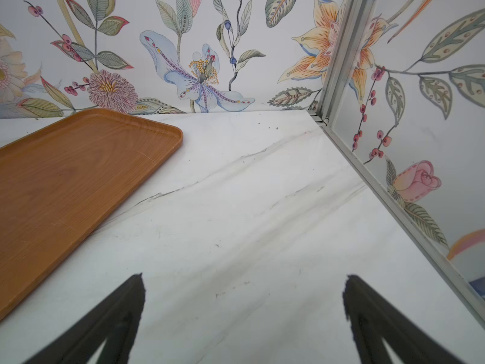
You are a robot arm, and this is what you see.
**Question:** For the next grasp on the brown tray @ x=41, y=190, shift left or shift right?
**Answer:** Left

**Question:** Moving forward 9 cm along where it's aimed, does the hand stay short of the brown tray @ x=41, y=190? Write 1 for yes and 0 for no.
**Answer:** 1

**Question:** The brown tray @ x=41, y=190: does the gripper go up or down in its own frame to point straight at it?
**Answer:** Down

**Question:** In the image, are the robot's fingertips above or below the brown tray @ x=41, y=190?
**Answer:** Below

